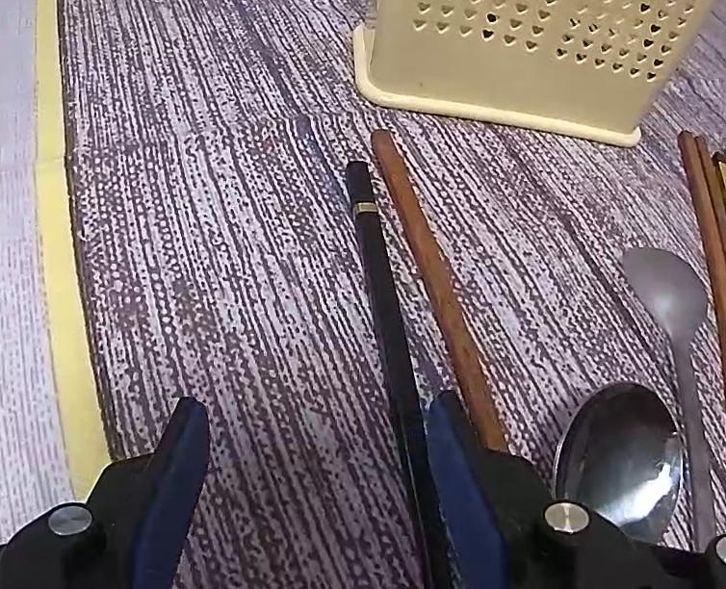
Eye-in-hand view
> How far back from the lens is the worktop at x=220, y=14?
~243 mm
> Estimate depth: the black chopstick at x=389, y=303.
~166 mm
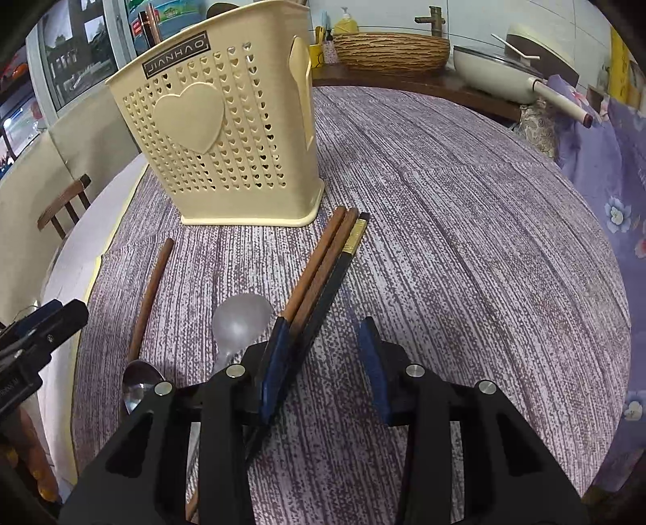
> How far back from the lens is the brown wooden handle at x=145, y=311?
~148 mm
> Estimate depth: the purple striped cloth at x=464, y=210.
~179 mm
